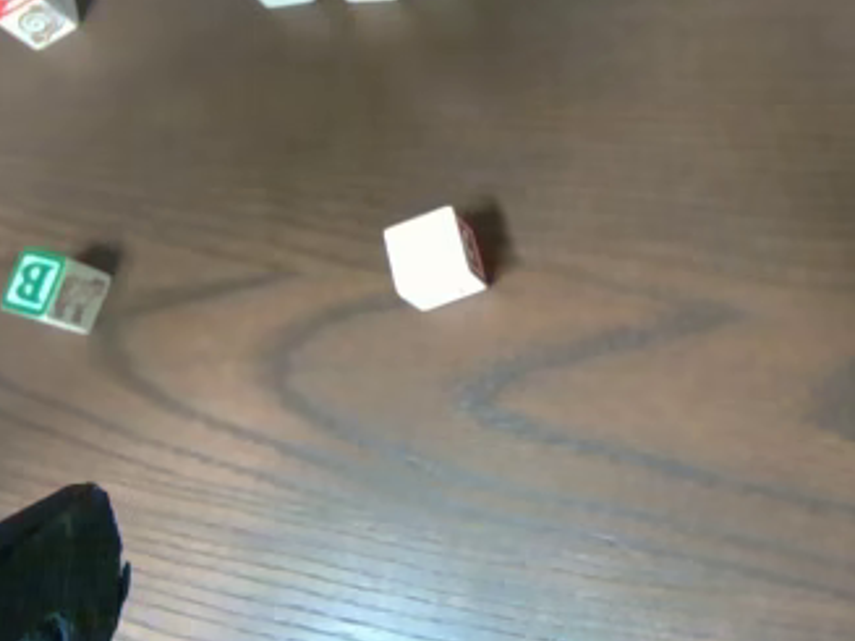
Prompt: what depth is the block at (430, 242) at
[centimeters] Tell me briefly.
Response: Somewhere near 34.2 centimeters.

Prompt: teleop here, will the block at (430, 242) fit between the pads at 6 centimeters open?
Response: Yes.

